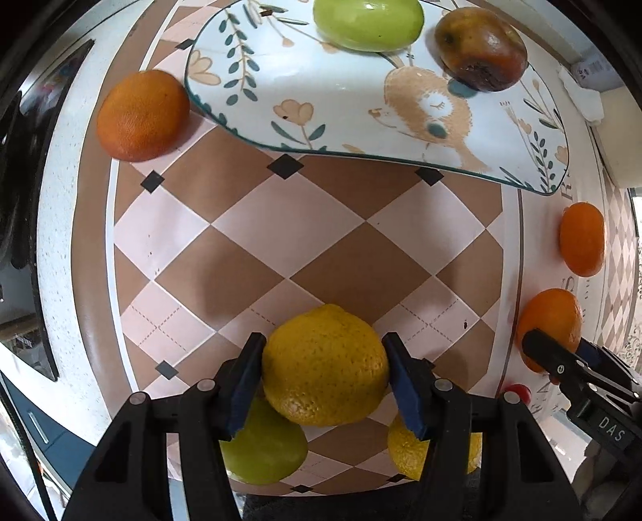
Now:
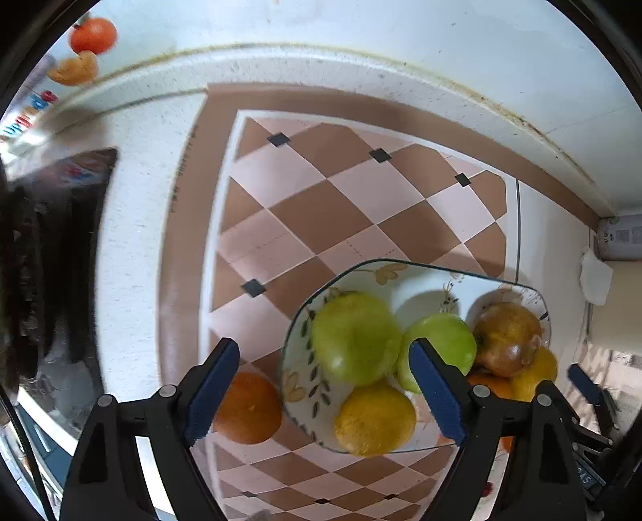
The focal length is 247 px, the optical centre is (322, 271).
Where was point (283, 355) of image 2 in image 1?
[197, 40]
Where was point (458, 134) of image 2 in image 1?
out of view
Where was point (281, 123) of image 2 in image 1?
out of view
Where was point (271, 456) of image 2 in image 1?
[182, 246]
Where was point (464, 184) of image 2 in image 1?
out of view
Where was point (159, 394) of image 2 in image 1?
on the gripper
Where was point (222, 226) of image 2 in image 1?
[168, 26]
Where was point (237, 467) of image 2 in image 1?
[141, 294]
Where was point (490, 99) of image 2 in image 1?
out of view
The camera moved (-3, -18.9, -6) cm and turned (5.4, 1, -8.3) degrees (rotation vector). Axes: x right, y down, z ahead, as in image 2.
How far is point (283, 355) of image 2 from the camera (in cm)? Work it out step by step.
Match in image 1: (197, 40)
Lens distortion: too large to triangulate
Depth by eye ≈ 15.0 cm
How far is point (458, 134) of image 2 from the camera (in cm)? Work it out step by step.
Match in image 1: out of view, so can't triangulate
Depth by eye ≈ 18.6 cm
